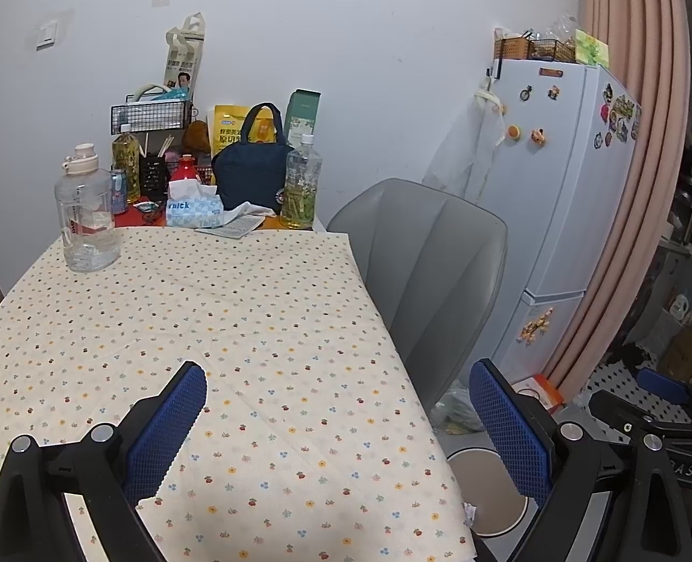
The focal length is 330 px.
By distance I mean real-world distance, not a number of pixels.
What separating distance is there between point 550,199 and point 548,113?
0.312 m

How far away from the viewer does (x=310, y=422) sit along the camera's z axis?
34.0 centimetres

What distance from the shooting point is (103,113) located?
0.825 meters

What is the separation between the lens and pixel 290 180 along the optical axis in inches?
30.28

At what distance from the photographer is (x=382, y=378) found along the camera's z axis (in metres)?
0.420

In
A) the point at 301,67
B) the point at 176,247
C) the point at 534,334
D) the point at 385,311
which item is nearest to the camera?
the point at 176,247

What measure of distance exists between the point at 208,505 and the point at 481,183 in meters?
1.304

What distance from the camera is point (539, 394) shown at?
1.287m

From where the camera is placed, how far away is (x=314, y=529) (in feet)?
0.763

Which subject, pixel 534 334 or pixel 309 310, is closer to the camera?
pixel 309 310

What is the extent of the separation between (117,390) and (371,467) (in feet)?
0.976

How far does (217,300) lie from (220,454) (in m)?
0.271

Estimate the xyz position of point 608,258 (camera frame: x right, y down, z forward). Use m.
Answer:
(1.137, -0.087, 1.107)

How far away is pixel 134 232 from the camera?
63.6 centimetres

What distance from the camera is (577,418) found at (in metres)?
1.288

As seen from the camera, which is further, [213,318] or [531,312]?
[531,312]

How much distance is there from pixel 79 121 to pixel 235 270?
3.126 ft

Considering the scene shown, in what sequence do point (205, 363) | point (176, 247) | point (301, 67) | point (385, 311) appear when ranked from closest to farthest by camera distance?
point (205, 363), point (176, 247), point (385, 311), point (301, 67)

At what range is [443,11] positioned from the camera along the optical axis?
960 mm

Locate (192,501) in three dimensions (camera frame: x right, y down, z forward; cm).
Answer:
(-13.5, 20.0, 22.7)

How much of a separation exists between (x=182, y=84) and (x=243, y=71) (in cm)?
21.9

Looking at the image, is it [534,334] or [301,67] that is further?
[534,334]

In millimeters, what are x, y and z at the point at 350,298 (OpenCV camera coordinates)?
(8, 30, 579)
